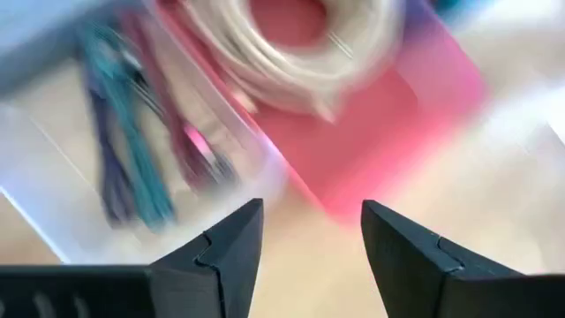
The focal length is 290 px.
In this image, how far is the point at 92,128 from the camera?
237 mm

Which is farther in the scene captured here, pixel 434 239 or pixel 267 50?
pixel 267 50

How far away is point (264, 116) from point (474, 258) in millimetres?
224

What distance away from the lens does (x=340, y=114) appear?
0.939 feet

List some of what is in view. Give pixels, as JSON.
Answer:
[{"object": "clear bin", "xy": [42, 181]}]

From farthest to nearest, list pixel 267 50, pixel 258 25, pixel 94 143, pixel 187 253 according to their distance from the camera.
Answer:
1. pixel 258 25
2. pixel 94 143
3. pixel 267 50
4. pixel 187 253

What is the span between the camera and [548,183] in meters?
0.332

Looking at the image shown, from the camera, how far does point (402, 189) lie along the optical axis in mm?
294

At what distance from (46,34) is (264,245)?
0.233m

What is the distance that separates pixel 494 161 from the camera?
32.0 cm

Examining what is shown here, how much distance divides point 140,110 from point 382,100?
23.0 cm

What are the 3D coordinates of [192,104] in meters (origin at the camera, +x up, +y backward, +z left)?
(0.047, -0.236, 0.077)

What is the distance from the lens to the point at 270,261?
260 millimetres

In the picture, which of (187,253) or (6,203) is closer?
(187,253)

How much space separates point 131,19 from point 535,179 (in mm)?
445

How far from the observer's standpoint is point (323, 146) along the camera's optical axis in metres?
0.280

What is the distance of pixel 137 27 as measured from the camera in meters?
0.221

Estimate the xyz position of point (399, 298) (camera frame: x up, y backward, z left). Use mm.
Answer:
(-37, -77, -31)
